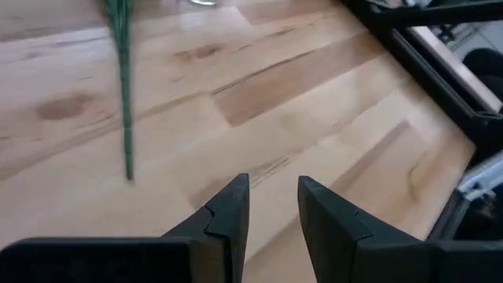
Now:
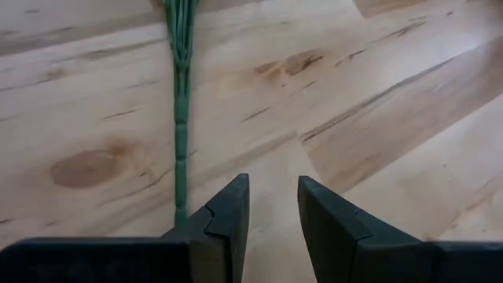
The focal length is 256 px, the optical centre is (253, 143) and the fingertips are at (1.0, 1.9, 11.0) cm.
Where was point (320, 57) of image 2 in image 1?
[220, 48]
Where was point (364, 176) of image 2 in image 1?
[253, 115]
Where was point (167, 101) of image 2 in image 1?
[115, 71]
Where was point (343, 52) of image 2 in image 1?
[236, 45]
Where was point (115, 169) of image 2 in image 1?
[80, 109]
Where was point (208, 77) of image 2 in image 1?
[142, 58]
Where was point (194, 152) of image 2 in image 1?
[135, 100]
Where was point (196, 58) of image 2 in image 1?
[133, 47]
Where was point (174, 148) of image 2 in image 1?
[121, 97]
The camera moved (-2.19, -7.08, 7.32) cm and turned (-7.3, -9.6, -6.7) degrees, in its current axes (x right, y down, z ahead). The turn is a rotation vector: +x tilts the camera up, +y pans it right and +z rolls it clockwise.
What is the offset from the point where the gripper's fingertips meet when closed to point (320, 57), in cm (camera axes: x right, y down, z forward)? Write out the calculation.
Same point in image 1: (220, 48)
Lens distortion: small
Without the rotation = (220, 48) rotated by (7.3, 9.6, 6.7) degrees = (276, 8)
Parallax in y = 8 - 57 = -49 px
Pixels from centre = 8 - 143 = -135 px
Depth = (focal length * move down - pixels from centre * move ahead) / parallax = (256 * (-7.08) - (-135) * 7.32) / (-49) = (-1812.48 - (-988.2)) / (-49) = -824.28 / (-49) = 16.8 cm
Right of the camera = (x - centre x) * depth / focal length = (320 - 253) * 16.8 / 256 = 4.4 cm
Down from the camera = (y - centre y) * depth / focal length = (57 - 143) * 16.8 / 256 = -5.6 cm
From the fingertips = (right, down, depth) - fingertips = (4.4, -5.6, 16.8) - (1.0, 1.9, 11.0) = (3.4, -7.5, 5.8) cm
Would the fingertips close on that exact spot? no
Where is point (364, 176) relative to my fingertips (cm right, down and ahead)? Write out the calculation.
Same point in image 1: (253, 115)
Lens distortion: small
Without the rotation = (253, 115) rotated by (7.3, 9.6, 6.7) degrees = (302, 83)
Parallax in y = 83 - 176 = -93 px
Pixels from centre = 83 - 143 = -60 px
Depth = (focal length * move down - pixels from centre * move ahead) / parallax = (256 * (-7.08) - (-60) * 7.32) / (-93) = (-1812.48 - (-439.2)) / (-93) = -1373.28 / (-93) = 14.8 cm
Right of the camera = (x - centre x) * depth / focal length = (364 - 253) * 14.8 / 256 = 6.4 cm
Down from the camera = (y - centre y) * depth / focal length = (176 - 143) * 14.8 / 256 = 1.9 cm
From the fingertips = (right, down, depth) - fingertips = (6.4, 1.9, 14.8) - (1.0, 1.9, 11.0) = (5.4, 0.0, 3.8) cm
Would the fingertips close on that exact spot? no
